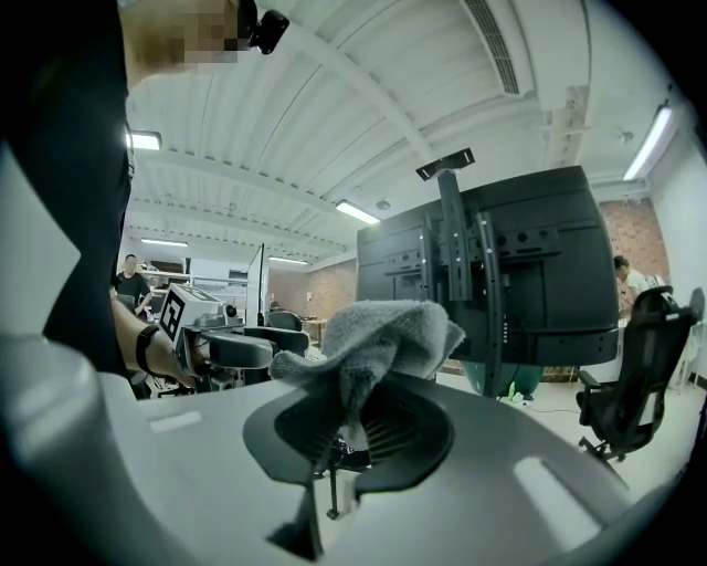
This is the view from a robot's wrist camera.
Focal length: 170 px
**Question:** Find the distance between the stand @ (491, 276) and the camera. Tell me briefly.
**Answer:** Close to 41 cm.

**Question:** Would the cloth @ (376, 331) be farther from the viewpoint than point (276, 313)?
**Answer:** nope

**Question:** Measure the stand @ (491, 276) to point (362, 251), straight line. Tell me briefly.
**Answer:** 71 cm or so.

**Question:** From the camera, how far is point (305, 163)? Answer in a sentence.
**Answer:** It's roughly 176 cm from the lens.

**Question:** Is it the case that point (251, 163) is closer to the camera than point (362, 251)?
**Answer:** nope

**Question:** Checking: how far is point (322, 145) from my camera right now? Answer in a sentence.
**Answer:** I'd estimate 151 cm.

